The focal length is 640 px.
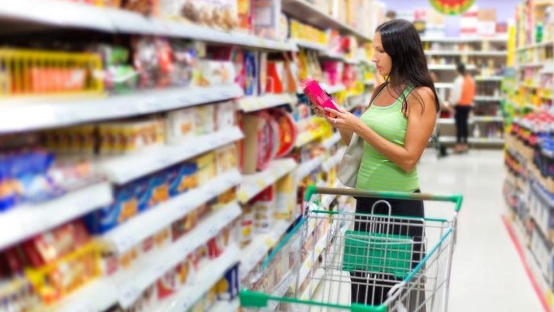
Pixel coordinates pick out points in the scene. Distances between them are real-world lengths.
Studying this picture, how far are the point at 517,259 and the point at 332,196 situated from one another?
8.68 feet

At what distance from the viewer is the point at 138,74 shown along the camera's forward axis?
185 cm

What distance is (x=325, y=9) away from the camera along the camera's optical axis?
5043 millimetres

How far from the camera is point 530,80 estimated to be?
9.25m

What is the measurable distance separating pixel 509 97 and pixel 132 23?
431 inches

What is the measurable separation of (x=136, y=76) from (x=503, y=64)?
13204 millimetres

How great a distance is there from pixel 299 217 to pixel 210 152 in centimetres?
146

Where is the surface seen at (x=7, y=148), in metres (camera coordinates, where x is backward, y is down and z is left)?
(-1.45, -0.02, 0.61)

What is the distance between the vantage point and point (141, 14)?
182 cm

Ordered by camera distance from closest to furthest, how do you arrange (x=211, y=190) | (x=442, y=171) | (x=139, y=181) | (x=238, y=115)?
(x=139, y=181), (x=211, y=190), (x=238, y=115), (x=442, y=171)

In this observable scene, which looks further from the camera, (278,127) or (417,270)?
(278,127)

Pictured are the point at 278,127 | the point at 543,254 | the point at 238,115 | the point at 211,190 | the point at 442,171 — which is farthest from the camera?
the point at 442,171

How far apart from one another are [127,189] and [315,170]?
9.93 ft

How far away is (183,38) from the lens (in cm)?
223

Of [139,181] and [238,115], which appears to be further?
[238,115]

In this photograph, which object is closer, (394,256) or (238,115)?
(394,256)

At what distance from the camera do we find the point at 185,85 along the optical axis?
2.16 meters

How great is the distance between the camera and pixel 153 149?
6.34 feet

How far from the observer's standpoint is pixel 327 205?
2.89m

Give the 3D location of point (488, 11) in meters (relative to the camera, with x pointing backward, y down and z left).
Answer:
(-13.16, -2.96, -4.33)

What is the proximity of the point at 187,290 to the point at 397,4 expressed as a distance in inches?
529

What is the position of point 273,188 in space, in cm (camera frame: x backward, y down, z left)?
(-351, 18, 2)

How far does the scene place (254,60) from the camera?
3178mm
